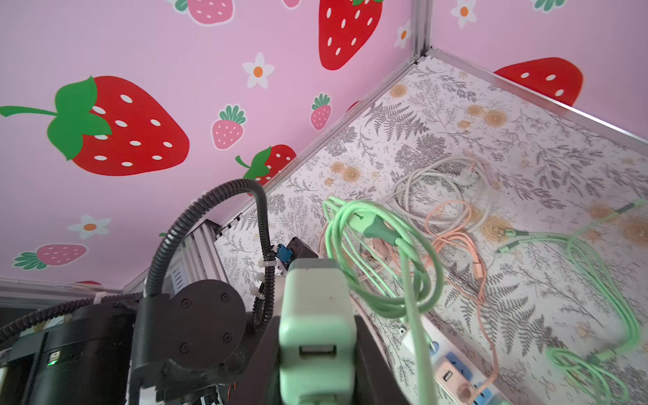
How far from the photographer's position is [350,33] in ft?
1.660

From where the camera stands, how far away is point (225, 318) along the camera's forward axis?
17.2cm

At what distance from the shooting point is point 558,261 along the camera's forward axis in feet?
1.176

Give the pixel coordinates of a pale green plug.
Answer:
(313, 312)

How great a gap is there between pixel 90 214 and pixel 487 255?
0.718m

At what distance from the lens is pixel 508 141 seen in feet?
1.473

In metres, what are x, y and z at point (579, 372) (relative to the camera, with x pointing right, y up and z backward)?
(0.322, -0.201, -0.305)

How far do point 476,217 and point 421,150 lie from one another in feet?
0.543

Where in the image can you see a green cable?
[382,283]

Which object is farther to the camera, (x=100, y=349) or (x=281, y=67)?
(x=281, y=67)

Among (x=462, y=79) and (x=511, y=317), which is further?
(x=462, y=79)

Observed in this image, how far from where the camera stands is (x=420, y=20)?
0.569m

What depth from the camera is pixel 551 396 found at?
1.012 feet

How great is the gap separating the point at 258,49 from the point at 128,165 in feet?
1.021

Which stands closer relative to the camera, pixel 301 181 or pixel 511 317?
pixel 511 317

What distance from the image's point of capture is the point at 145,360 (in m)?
0.138

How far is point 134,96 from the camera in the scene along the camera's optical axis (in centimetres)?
35.9

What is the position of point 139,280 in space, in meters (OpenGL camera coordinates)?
(-0.482, -0.189, -0.595)

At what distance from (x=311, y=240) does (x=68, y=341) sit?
1.202 feet
